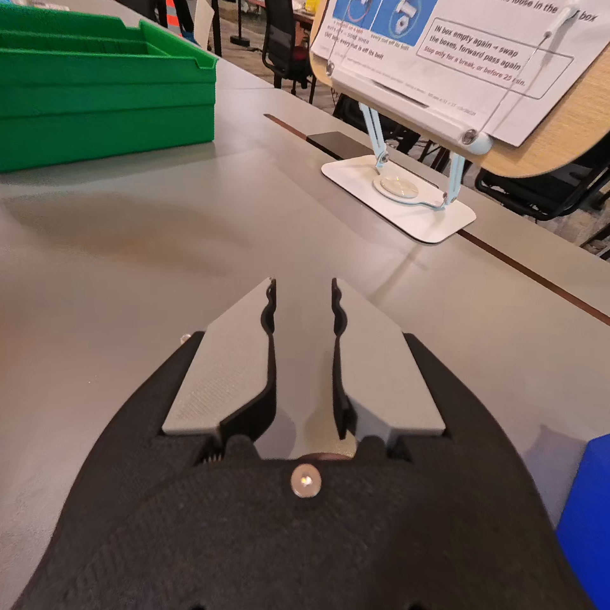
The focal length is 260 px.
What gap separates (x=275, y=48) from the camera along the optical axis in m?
2.317

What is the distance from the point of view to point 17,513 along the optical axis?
0.411 feet

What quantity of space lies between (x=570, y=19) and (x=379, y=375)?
1.011ft

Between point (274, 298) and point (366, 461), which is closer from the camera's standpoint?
point (366, 461)

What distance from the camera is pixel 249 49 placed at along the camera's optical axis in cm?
450.6

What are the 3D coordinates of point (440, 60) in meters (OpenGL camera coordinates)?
(0.128, 0.231, -0.242)

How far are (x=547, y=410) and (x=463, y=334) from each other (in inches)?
3.33

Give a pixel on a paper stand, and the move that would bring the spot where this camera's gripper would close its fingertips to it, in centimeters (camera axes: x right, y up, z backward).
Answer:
[396, 198], offset (13.9, 14.8, -23.6)

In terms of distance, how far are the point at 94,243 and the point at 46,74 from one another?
171 mm

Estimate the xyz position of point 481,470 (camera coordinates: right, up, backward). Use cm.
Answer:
(3.8, -3.6, -5.5)

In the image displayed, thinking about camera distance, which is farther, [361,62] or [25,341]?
[361,62]

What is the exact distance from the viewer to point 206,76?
341 millimetres

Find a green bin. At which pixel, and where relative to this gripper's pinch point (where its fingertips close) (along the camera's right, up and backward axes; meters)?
(99, 82), offset (-0.221, 0.224, -0.122)

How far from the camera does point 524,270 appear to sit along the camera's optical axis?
13.44 inches

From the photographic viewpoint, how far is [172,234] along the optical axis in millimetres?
266

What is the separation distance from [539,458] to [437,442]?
8.13 inches

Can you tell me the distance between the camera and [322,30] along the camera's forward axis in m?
0.314

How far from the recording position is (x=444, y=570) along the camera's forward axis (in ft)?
0.130

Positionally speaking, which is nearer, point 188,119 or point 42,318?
point 42,318
